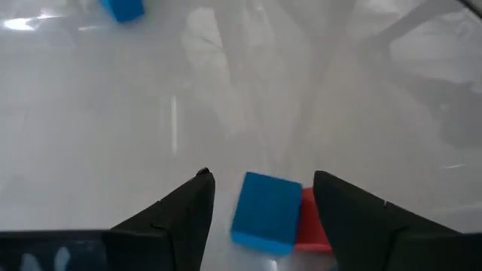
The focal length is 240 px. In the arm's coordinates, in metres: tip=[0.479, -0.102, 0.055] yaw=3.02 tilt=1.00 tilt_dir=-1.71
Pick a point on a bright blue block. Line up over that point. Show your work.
Bright blue block: at (263, 211)
Going straight down, the gripper lands at: (263, 190)
Gap right in the image ≈ 0.000 m
Gap up in the image ≈ -0.010 m
Image right, in the arm's axes = (cos(yaw), sin(yaw)) = (cos(3.02), sin(3.02)) = (-0.993, 0.121)
Image up, in the arm's axes = (-sin(yaw), cos(yaw)) = (-0.121, -0.993)
Move = gap right × image right + gap up × image up = 0.000 × (-0.993, 0.121) + (-0.010) × (-0.121, -0.993) = (0.001, 0.010) m
Target = tip + move = (0.479, -0.102) + (0.001, 0.010) = (0.480, -0.092) m
Distance to move = √(0.001² + 0.010²) = 0.010 m
Lined up before the move (within 0.02 m)? 0.010 < 0.02, so yes
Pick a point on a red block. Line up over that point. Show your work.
Red block: at (312, 230)
Going straight down, the gripper lands at: (263, 190)
Gap right in the image ≈ 0.025 m
Gap up in the image ≈ -0.015 m
Image right, in the arm's axes = (cos(yaw), sin(yaw)) = (cos(3.02), sin(3.02)) = (-0.993, 0.121)
Image up, in the arm's axes = (-sin(yaw), cos(yaw)) = (-0.121, -0.993)
Move = gap right × image right + gap up × image up = 0.025 × (-0.993, 0.121) + (-0.015) × (-0.121, -0.993) = (-0.023, 0.018) m
Target = tip + move = (0.479, -0.102) + (-0.023, 0.018) = (0.456, -0.084) m
Distance to move = √((-0.023)² + 0.018²) = 0.029 m
Lined up before the move (within 0.02 m)? 0.029 ≥ 0.02, so no
